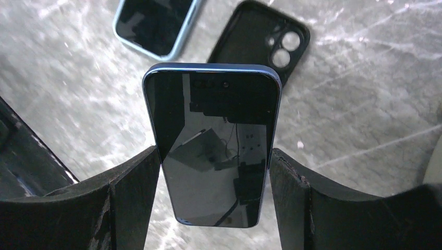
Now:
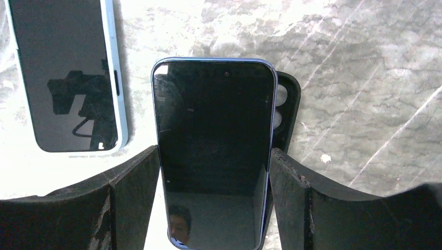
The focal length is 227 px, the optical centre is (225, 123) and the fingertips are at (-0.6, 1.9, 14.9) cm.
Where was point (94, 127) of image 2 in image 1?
[156, 35]
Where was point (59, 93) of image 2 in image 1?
out of view
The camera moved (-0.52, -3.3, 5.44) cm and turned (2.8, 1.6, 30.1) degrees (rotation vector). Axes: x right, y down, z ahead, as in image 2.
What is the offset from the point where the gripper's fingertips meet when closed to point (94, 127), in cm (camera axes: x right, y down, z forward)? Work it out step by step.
Match in image 1: (156, 35)
Lens distortion: small
Corrected for the turn = (156, 35) rotated by (-2.8, -1.6, -30.1) degrees = (118, 94)
Shift in y = 94 - 127 = -33 px
Pixels from centre = 94 - 123 = -29 px
Depth = (focal length * move down - pixels from centre * move ahead) / shift = (227 * (-3.3) - (-29) * 5.44) / (-33) = (-749.1 - (-157.76)) / (-33) = -591.34 / (-33) = 17.9 cm
Right of the camera = (x - centre x) * depth / focal length = (94 - 225) * 17.9 / 227 = -10.3 cm
Down from the camera = (y - centre y) * depth / focal length = (127 - 123) * 17.9 / 227 = 0.3 cm
From the fingertips = (right, down, depth) - fingertips = (-10.3, 0.3, 17.9) - (-0.6, 1.9, 14.9) = (-9.7, -1.6, 3.0) cm
Is that point where the fingertips would close? no
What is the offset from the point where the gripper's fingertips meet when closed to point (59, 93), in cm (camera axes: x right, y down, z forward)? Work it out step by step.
Match in image 1: out of view, so can't triangulate
Depth: about 17.0 cm
Right of the camera: about -12.6 cm
Down from the camera: about -2.3 cm
From the fingertips = (right, down, depth) - fingertips = (-12.6, -2.3, 17.0) - (-0.6, 1.9, 14.9) = (-12.0, -4.2, 2.1) cm
Is that point where the fingertips would close? no
